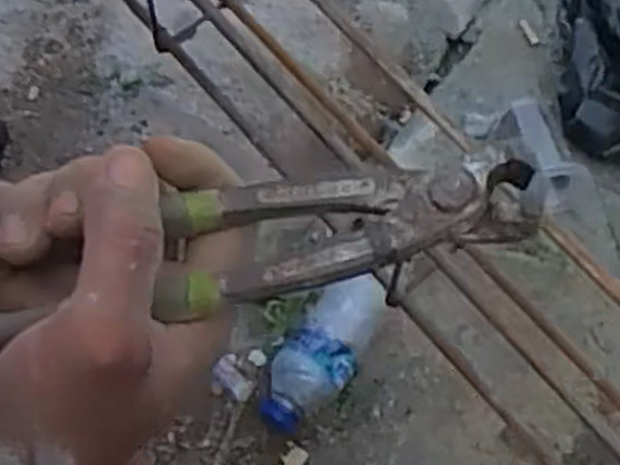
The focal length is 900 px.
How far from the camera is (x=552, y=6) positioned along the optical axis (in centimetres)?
90.5

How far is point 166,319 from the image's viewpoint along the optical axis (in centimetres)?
27.9

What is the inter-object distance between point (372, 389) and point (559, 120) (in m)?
0.313

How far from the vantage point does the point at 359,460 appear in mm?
702

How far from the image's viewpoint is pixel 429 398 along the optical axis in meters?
0.712

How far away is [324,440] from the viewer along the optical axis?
2.370 ft

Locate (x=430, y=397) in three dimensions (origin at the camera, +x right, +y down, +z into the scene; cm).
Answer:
(9.5, 13.0, 71.2)

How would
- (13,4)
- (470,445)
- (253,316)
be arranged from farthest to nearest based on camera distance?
(13,4) → (253,316) → (470,445)

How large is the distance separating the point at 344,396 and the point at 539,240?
0.227 m

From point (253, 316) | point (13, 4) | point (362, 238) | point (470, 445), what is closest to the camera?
point (362, 238)

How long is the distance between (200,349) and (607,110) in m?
0.625

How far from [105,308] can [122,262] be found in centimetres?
1.4

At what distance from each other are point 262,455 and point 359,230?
1.599 ft

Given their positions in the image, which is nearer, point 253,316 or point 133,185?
point 133,185

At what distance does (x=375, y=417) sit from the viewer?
2.367 feet

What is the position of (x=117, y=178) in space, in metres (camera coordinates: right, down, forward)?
(-0.056, -0.016, 0.263)

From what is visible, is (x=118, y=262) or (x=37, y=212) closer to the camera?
(x=118, y=262)

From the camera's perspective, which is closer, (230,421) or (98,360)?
(98,360)

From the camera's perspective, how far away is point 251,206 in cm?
29.3

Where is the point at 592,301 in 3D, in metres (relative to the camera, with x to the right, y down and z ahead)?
(0.223, 0.055, 0.722)

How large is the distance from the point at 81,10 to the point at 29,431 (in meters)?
0.675

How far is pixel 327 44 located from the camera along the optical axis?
87.3 centimetres

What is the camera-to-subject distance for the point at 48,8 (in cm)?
85.2
